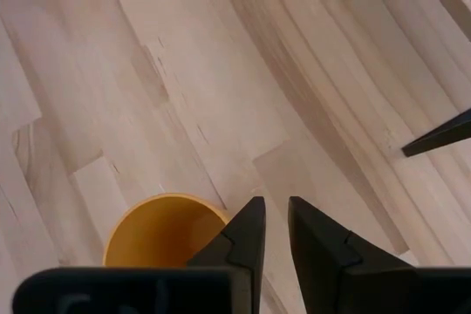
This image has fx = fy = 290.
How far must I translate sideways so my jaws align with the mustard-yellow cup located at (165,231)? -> Left 8.4 centimetres.
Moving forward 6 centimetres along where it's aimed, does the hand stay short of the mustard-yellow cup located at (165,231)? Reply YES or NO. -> YES.
